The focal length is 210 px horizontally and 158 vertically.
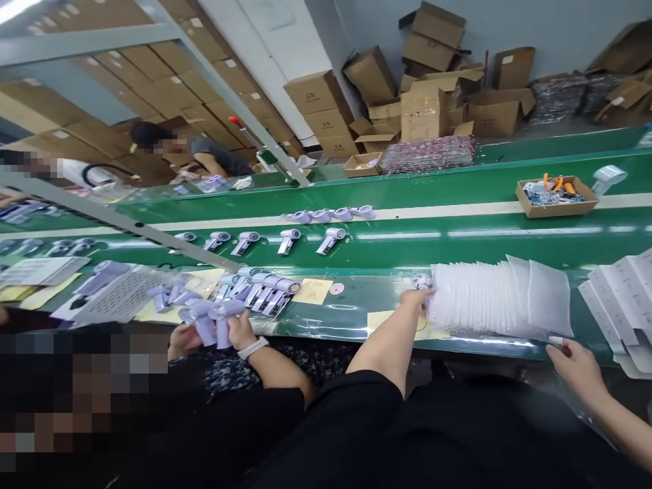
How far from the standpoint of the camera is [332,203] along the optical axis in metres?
1.43

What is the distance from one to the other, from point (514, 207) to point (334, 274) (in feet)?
2.57

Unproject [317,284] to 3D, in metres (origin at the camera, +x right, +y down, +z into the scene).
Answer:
(-0.022, 0.185, 0.795)

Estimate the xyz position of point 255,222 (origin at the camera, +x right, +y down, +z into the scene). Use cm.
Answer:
(-30.8, -14.0, 118.3)

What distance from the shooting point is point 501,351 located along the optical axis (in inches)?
16.33

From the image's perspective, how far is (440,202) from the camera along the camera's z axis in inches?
45.44

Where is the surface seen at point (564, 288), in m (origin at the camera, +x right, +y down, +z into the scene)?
(0.620, 0.162, 0.400)

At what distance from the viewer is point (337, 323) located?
0.67 meters

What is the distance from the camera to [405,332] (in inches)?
13.80

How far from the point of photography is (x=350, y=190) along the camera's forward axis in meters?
1.24

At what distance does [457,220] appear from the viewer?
732 millimetres

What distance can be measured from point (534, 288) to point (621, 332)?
17.9 cm

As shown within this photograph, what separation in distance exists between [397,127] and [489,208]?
8.912ft

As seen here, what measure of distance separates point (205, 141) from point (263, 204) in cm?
85.9

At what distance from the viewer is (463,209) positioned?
0.73 meters

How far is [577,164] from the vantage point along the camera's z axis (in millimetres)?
725

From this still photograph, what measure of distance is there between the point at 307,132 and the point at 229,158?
1599 millimetres

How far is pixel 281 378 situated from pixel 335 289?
0.32 m
